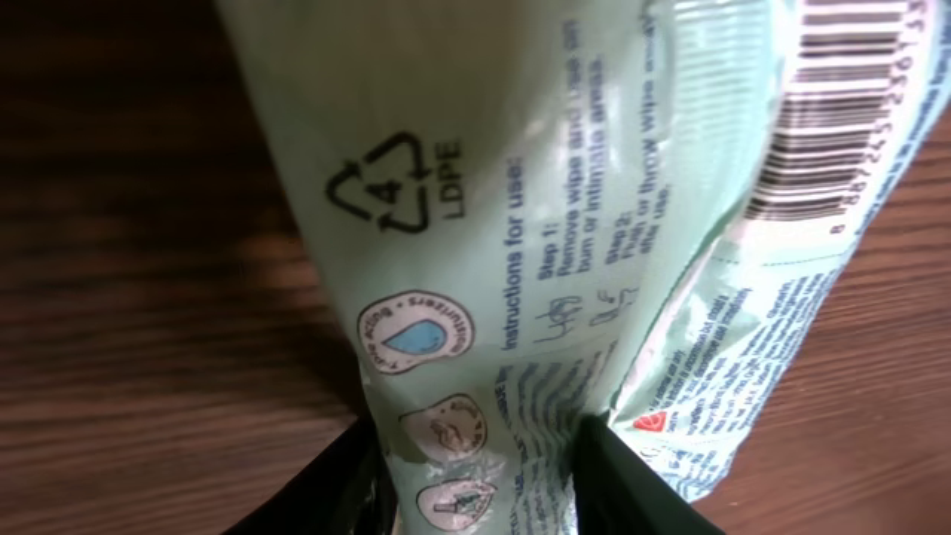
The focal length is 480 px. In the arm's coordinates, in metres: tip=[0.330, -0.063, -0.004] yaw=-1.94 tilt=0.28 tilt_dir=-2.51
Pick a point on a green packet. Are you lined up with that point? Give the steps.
Green packet: at (520, 141)
Spot straight below the gripper: (472, 439)
Gap right in the picture ≈ 0.003 m
Gap up in the picture ≈ 0.063 m
Picture right, in the arm's axes = (cos(yaw), sin(yaw)) = (cos(-1.94), sin(-1.94)) = (-0.361, -0.933)
Picture up, in the arm's axes = (-sin(yaw), cos(yaw)) = (0.933, -0.361)
Move = gap right * picture right + gap up * picture up = 0.003 * (-0.361, -0.933) + 0.063 * (0.933, -0.361) = (0.058, -0.026) m
Target = tip + move = (0.330, -0.063) + (0.058, -0.026) = (0.388, -0.089) m
Length of the move = sqrt(0.058^2 + (-0.026)^2) = 0.064 m
Lined up (within 0.02 m)? 0.064 >= 0.02, so no
